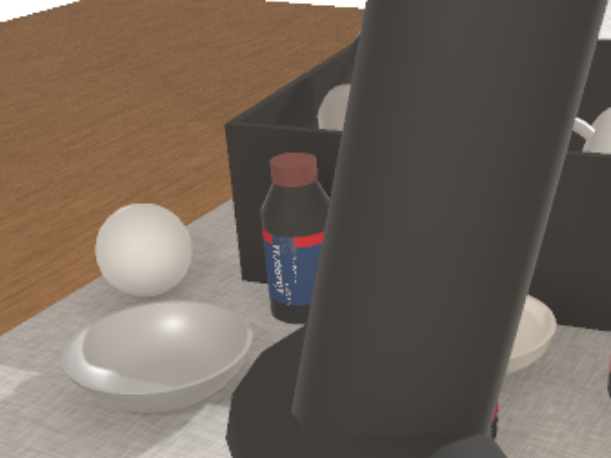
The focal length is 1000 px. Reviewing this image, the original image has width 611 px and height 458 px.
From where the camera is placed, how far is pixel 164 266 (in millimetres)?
704

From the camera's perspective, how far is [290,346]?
37.9cm

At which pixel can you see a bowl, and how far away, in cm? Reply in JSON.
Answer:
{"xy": [159, 355], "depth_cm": 64.7}

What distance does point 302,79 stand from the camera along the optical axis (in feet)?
2.618

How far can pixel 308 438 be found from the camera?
329 millimetres

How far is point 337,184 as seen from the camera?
0.314 metres

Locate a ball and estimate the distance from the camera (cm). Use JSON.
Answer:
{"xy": [142, 249], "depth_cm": 69.7}

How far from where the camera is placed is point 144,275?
702 mm
